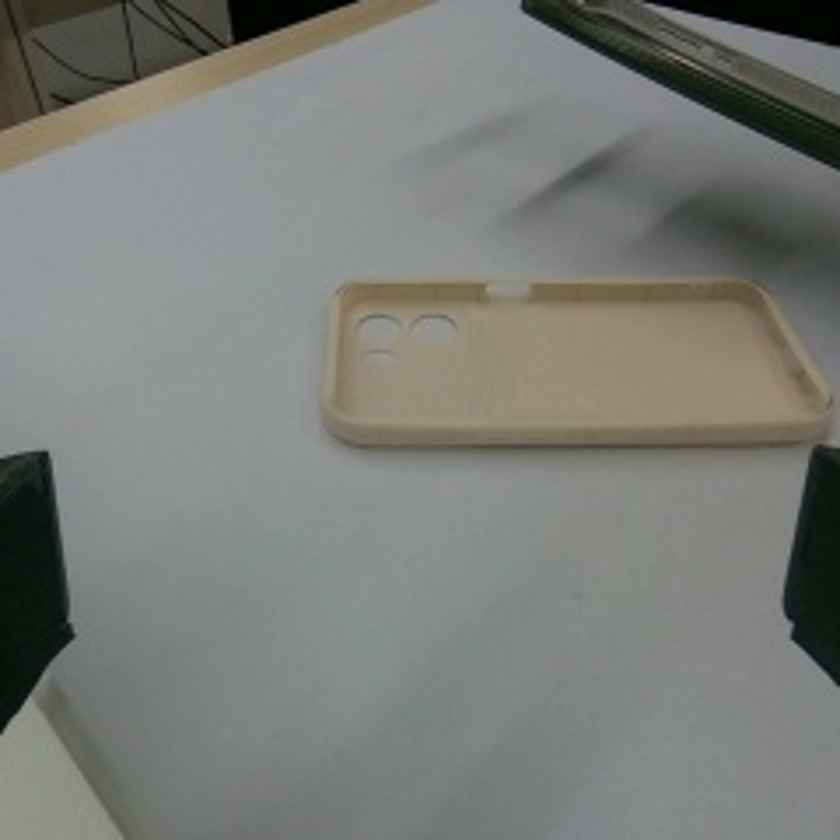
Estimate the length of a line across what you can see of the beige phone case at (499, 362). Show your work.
Real size ≈ 17.4 cm
Edges: (327, 362), (810, 362)
Apparent size = 810 - 327 = 483 px
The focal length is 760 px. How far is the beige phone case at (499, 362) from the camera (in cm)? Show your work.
Depth = focal length · real size / apparent size = 760 · 17.4 / 483 = 27.4 cm
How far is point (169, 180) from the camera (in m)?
0.385
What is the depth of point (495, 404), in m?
0.266
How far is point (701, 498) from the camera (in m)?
0.236
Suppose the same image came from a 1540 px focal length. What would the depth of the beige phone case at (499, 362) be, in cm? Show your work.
Depth = focal length · real size / apparent size = 1540 · 17.4 / 483 = 55.5 cm
